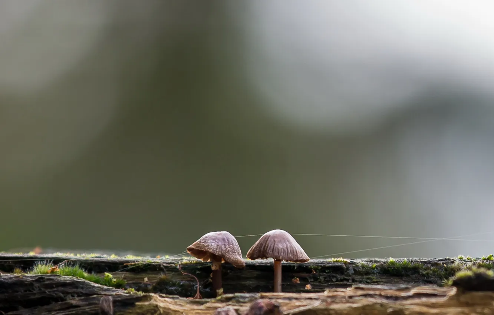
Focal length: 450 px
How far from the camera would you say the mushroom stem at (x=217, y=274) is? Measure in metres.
The mushroom stem at (x=217, y=274) lies at roughly 0.145 metres from the camera.
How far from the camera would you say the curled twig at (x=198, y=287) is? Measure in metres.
The curled twig at (x=198, y=287) lies at roughly 0.141 metres from the camera.
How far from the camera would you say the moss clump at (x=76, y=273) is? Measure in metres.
The moss clump at (x=76, y=273) lies at roughly 0.132 metres from the camera.
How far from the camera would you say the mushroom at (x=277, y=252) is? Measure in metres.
The mushroom at (x=277, y=252) lies at roughly 0.142 metres from the camera.
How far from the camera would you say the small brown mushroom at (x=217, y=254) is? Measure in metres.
The small brown mushroom at (x=217, y=254) lies at roughly 0.139 metres from the camera.
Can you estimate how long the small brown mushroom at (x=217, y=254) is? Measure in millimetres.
Measured end to end, the small brown mushroom at (x=217, y=254) is approximately 20 millimetres.
